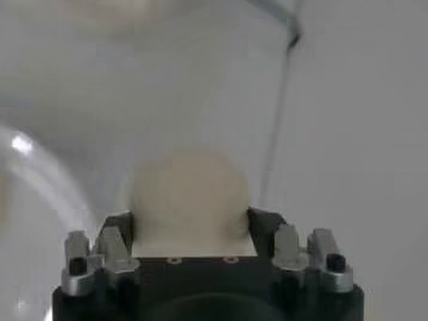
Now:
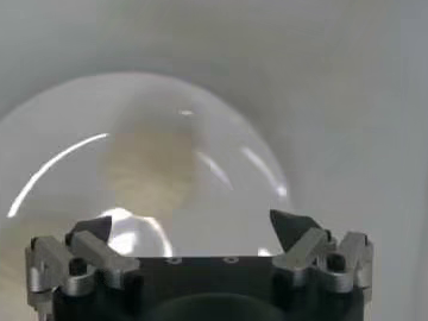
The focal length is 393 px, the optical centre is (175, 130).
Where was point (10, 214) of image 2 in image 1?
out of view
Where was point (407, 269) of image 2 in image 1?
out of view
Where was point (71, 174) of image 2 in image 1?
out of view
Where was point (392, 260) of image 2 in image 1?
hidden
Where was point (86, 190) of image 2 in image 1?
out of view
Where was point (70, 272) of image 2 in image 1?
on the gripper
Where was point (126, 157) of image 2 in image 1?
out of view
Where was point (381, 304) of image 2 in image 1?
out of view
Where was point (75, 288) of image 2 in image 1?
on the gripper
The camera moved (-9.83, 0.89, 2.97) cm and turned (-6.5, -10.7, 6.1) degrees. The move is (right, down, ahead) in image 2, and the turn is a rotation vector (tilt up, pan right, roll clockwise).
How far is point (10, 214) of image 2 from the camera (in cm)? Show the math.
Match in image 1: out of view, so can't triangulate
Depth by eye ≈ 31.7 cm
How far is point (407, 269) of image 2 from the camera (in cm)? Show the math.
Match in image 1: out of view, so can't triangulate
Depth by eye ≈ 44.3 cm
